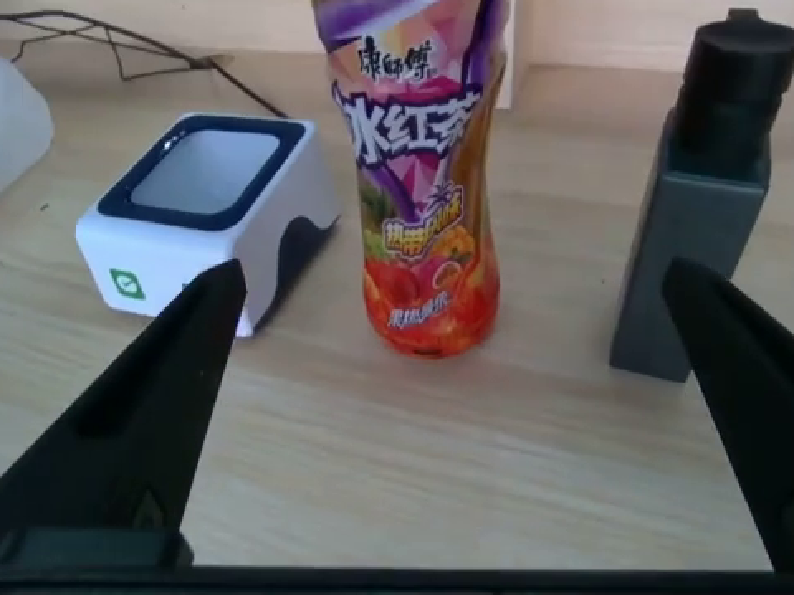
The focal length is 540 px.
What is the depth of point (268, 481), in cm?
22.0
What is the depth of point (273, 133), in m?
0.293
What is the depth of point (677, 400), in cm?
23.0
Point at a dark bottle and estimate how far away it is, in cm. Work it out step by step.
Pixel: (708, 184)
Opposite edges: (651, 180), (759, 209)
Apparent size = √((759 − 651)² + (209 − 180)²) = 112 px
True size ≈ 3.4 cm
Distance from the camera = focal length × true size / apparent size = 540 × 3.4 / 112 = 16.4 cm
